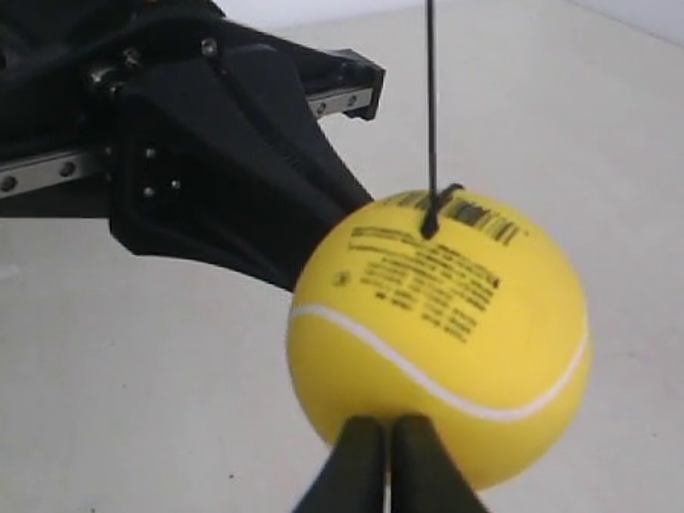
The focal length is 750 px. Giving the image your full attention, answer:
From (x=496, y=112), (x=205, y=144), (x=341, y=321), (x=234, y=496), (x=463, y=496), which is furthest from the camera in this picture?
(x=496, y=112)

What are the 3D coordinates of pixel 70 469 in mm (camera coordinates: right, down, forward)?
(-111, 88, 322)

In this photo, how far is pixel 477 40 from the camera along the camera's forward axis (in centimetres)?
80.0

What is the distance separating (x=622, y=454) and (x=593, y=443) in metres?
0.012

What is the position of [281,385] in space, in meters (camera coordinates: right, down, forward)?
(-0.028, 0.060, 0.355)

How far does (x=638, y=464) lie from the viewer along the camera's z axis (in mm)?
297

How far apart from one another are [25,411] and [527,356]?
0.983 ft

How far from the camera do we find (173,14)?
16.8 centimetres

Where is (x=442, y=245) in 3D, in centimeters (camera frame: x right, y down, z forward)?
(1.6, -0.2, 12.1)

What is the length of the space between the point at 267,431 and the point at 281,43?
7.48 inches

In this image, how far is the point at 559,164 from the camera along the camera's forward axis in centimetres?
53.6

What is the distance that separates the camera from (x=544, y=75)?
69.8 centimetres

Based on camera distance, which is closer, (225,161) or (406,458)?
(406,458)

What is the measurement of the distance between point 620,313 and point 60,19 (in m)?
0.307

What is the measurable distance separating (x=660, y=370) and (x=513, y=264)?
0.846ft

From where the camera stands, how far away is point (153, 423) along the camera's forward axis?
34.1 centimetres

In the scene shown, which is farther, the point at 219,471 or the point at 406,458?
the point at 219,471

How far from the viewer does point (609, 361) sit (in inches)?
13.80

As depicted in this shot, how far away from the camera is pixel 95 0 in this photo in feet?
0.547

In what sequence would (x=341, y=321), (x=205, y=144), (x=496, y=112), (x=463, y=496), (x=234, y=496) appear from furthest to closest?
(x=496, y=112) → (x=234, y=496) → (x=205, y=144) → (x=341, y=321) → (x=463, y=496)

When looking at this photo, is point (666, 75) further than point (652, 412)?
Yes

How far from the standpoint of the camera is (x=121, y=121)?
16.0 centimetres

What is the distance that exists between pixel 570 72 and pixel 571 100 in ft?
0.244
